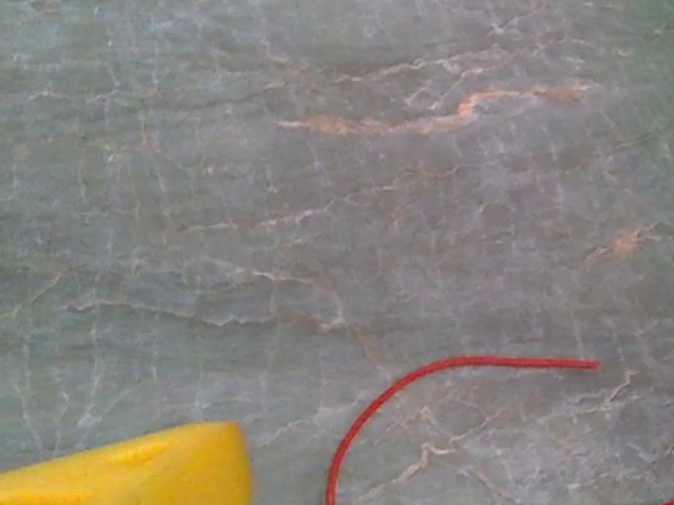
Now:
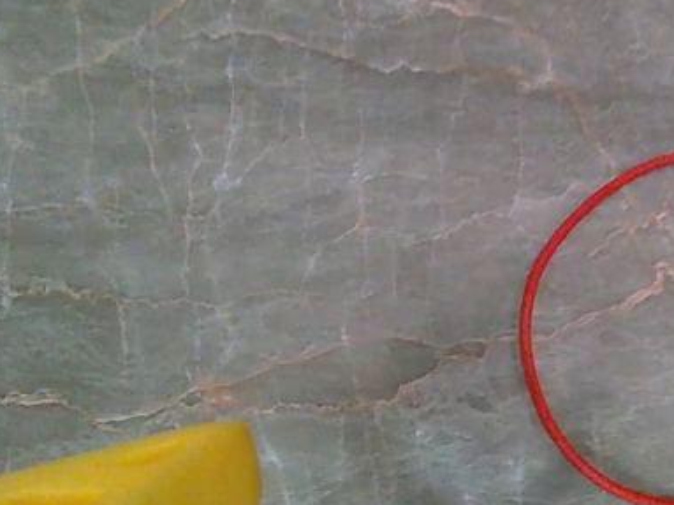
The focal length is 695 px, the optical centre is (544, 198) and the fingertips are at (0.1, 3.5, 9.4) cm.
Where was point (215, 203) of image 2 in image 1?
[80, 438]
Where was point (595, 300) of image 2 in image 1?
[380, 476]
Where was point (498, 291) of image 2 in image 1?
[309, 479]
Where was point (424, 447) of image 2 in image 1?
out of view
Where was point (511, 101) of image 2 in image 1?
[314, 338]
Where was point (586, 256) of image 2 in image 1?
[372, 445]
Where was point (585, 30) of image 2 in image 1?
[364, 284]
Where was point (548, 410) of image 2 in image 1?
out of view
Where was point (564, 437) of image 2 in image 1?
out of view
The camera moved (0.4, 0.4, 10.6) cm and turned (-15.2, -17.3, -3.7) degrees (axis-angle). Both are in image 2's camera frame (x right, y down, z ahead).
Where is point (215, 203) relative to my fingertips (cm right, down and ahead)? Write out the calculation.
In image 1: (80, 438)
Lens distortion: small
Without the rotation = (80, 438) rotated by (15.2, 17.3, 3.7) degrees = (346, 207)
Parallax in x = 346 − 215 = 131 px
Pixels from centre = 346 − 544 = -198 px
Depth = (focal length × move right − pixels from centre × move ahead) ÷ parallax = (695 × 0.4 − (-198) × 10.6) ÷ 131 = (278 − (-2098.8)) ÷ 131 = 2376.8 ÷ 131 = 18.1 cm
Right of the camera = (x − centre x) × depth ÷ focal length = (215 − 544) × 18.1 ÷ 695 = -8.6 cm
Down from the camera = (y − centre y) × depth ÷ focal length = (203 − 198) × 18.1 ÷ 695 = 0.1 cm
Offset = (right, down, depth) − fingertips = (-8.6, 0.1, 18.1) − (0.1, 3.5, 9.4) = (-8.7, -3.4, 8.7) cm
Is that point where the fingertips would close? no
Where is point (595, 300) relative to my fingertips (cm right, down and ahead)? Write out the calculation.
In image 1: (380, 476)
Lens distortion: small, but the parallax is too slight for a reliable depth
Estimated depth ≈ 19.4 cm
Right of the camera = (x − centre x) × depth ÷ focal length = (595 − 544) × 19.4 ÷ 695 = 1.4 cm
Down from the camera = (y − centre y) × depth ÷ focal length = (300 − 198) × 19.4 ÷ 695 = 2.8 cm
Offset = (right, down, depth) − fingertips = (1.4, 2.8, 19.4) − (0.1, 3.5, 9.4) = (1.3, -0.7, 10.0) cm
Is that point where the fingertips would close? no
